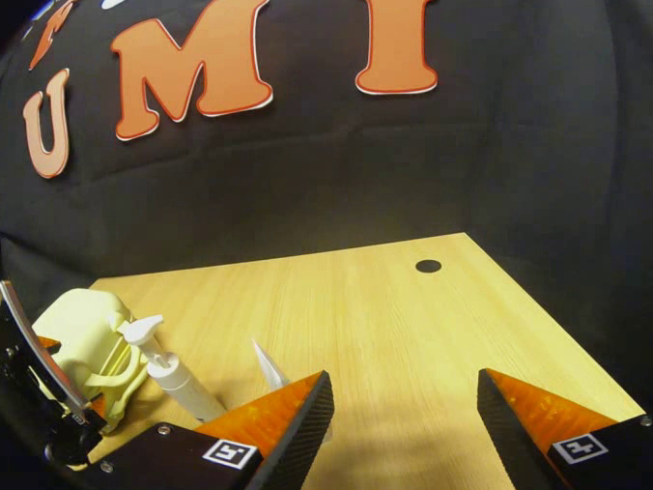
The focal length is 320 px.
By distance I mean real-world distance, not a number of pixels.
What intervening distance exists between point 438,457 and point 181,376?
0.276 m

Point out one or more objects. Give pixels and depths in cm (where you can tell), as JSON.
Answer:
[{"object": "table", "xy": [405, 319], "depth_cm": 46.8}, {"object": "pump bottle", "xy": [172, 373], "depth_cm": 25.5}, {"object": "suitcase", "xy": [85, 332]}]

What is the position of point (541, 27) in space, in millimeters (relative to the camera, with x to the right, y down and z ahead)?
(430, -557, 394)

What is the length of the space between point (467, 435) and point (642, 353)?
0.660m

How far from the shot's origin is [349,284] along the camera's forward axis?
0.590 m

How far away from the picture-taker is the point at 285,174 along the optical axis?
0.611 metres

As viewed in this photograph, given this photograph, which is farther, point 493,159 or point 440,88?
point 493,159

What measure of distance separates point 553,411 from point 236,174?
2.091 ft

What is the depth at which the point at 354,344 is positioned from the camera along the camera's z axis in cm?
43.8

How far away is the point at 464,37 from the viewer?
17.48 inches

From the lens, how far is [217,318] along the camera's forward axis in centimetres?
54.9

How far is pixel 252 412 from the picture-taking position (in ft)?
0.360

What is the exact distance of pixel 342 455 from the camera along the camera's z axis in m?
0.265

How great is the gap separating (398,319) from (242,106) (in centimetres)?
51.1

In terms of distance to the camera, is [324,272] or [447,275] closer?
[447,275]

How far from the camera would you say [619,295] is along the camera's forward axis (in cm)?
48.6

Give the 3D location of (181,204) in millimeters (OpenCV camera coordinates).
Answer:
(-329, -98, 636)

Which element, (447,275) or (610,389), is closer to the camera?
(610,389)
